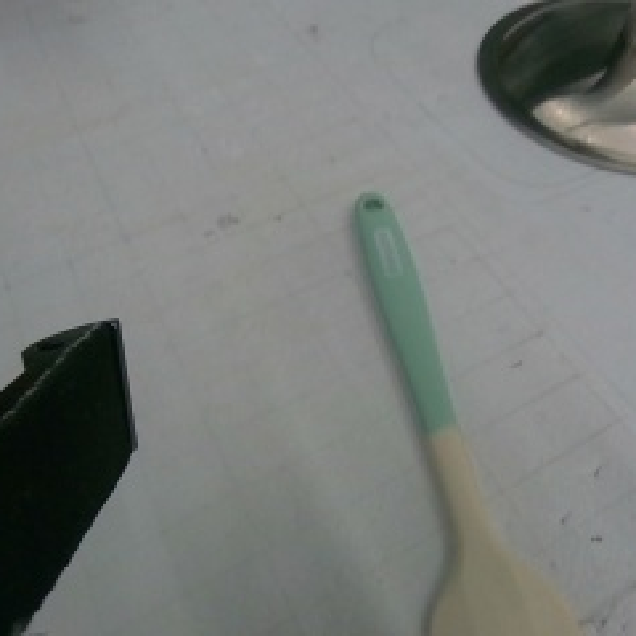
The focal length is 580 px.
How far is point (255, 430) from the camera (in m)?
0.187
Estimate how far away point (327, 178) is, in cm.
25.0
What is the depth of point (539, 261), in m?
0.223
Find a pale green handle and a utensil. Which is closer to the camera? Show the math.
Pale green handle: pixel (390, 266), depth ≈ 22.2 cm
Utensil: pixel (496, 602), depth ≈ 15.8 cm
Depths: 15.8 < 22.2
Closer: utensil
